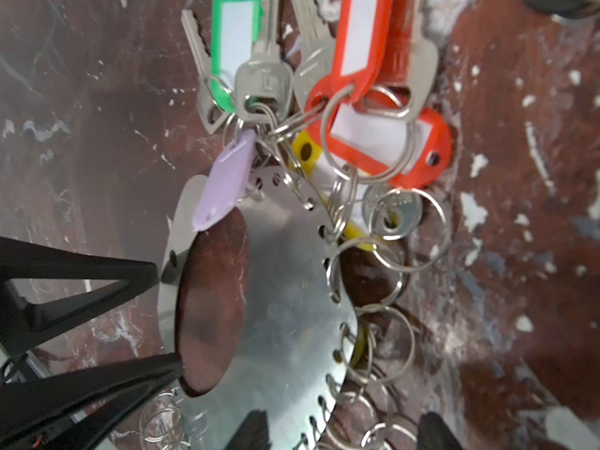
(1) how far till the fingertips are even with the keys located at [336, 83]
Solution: 51 millimeters.
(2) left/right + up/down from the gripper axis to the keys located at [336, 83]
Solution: Right by 1 millimeter, up by 75 millimeters.
